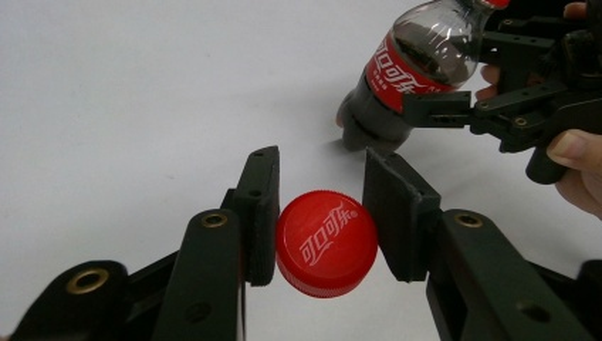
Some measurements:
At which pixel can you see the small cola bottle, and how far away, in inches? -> x=415, y=67, 7.9 inches
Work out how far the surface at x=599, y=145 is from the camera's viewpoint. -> 7.2 inches
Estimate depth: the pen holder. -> not found
